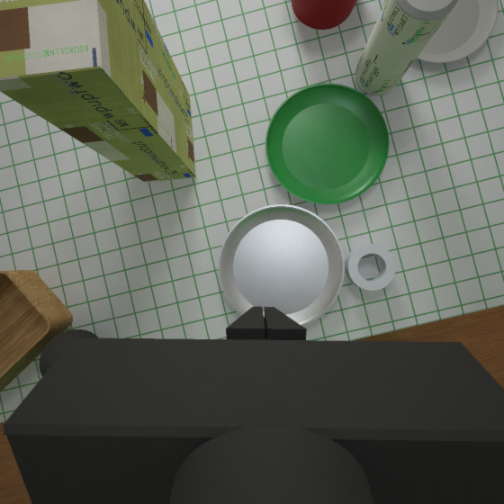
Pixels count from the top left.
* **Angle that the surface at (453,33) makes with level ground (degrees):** 0
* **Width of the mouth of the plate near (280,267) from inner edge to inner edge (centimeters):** 14
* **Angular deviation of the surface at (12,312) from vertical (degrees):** 90
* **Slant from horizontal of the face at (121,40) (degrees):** 90
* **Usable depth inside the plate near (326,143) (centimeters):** 1
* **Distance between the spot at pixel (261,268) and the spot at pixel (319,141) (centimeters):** 17
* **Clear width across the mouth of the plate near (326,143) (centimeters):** 14
